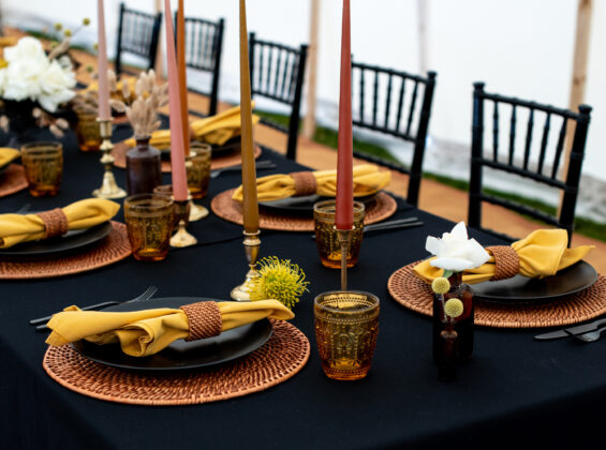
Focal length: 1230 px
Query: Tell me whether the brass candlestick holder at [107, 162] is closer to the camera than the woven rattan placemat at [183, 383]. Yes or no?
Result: No.
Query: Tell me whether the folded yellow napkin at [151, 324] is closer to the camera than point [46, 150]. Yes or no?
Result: Yes.
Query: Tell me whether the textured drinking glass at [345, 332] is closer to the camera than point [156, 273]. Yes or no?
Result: Yes.
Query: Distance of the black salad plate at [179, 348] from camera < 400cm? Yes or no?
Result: Yes.
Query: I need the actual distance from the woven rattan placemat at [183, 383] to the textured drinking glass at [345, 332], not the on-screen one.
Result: I'd say 212mm.
